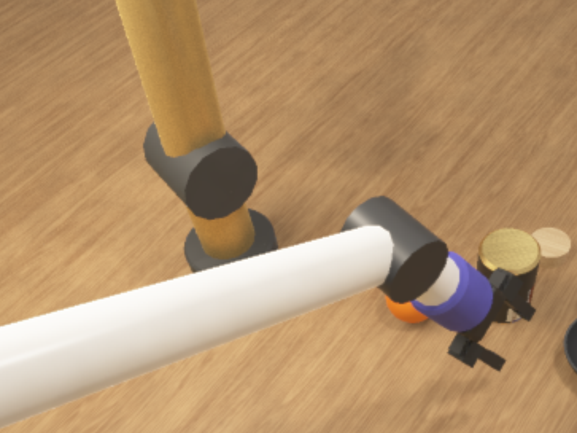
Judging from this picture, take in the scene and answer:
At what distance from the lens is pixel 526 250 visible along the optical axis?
757mm

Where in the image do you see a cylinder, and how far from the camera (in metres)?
(552, 247), 0.860 metres

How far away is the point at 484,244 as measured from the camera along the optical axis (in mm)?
775

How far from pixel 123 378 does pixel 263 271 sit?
10.8cm

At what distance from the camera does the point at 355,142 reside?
3.652 feet

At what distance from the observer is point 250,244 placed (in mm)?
938

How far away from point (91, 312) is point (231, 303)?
0.261ft

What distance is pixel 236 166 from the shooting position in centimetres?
81.6

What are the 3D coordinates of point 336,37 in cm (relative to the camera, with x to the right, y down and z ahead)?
(9.9, -34.9, 133.9)

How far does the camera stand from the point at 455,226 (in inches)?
37.27

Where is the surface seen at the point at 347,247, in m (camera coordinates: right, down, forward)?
(0.042, 0.022, 0.453)

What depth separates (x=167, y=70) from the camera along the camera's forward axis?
2.372 ft

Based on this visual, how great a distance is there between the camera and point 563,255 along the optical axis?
85.0cm
